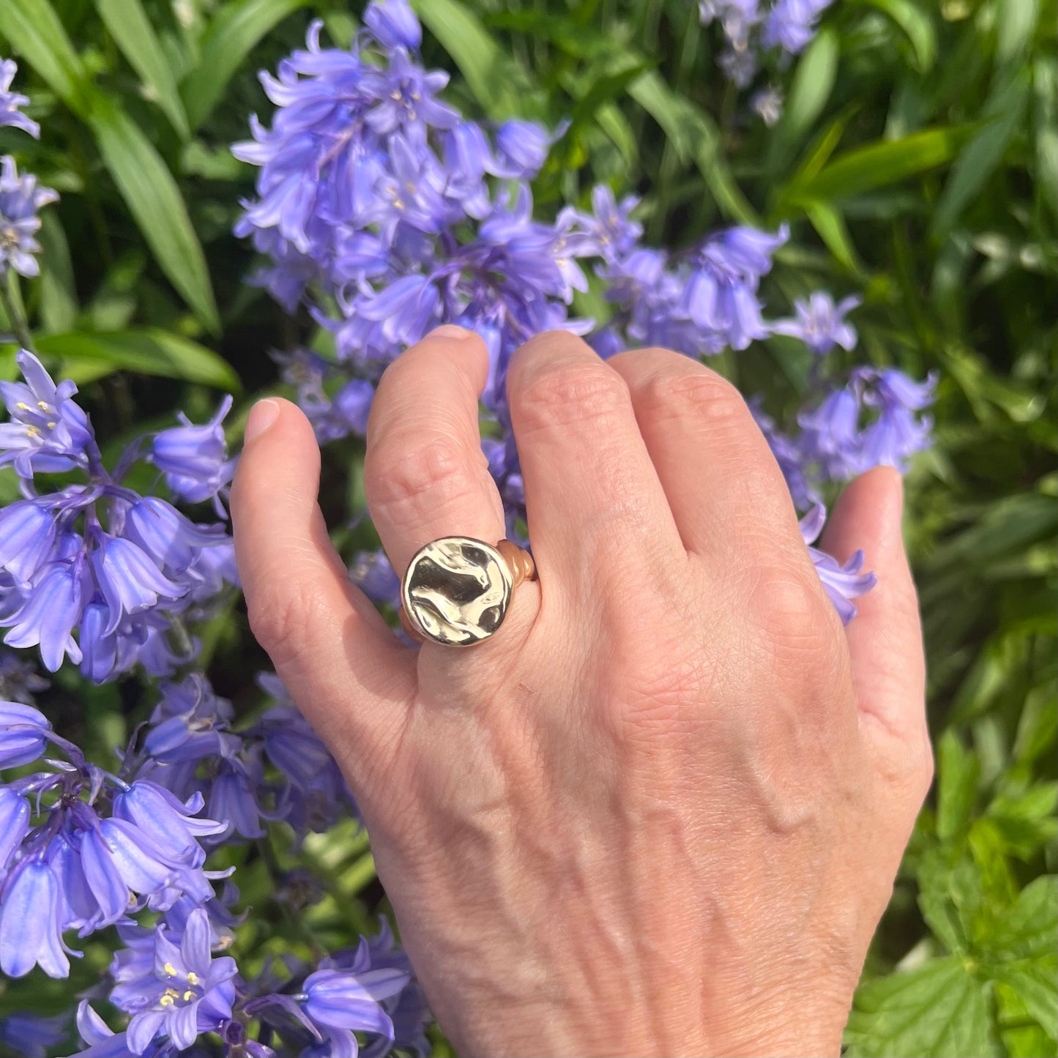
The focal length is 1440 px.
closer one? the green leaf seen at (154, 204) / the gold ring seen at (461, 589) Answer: the gold ring
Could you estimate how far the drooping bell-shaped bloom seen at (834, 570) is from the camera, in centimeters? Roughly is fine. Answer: 26 centimeters.
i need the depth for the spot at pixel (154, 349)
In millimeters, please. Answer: About 290 millimeters.
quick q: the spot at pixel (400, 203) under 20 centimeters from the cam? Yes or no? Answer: No.
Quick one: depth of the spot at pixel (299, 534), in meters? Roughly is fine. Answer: About 0.24 meters.
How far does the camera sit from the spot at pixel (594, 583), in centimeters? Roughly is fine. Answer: Approximately 23 centimeters.
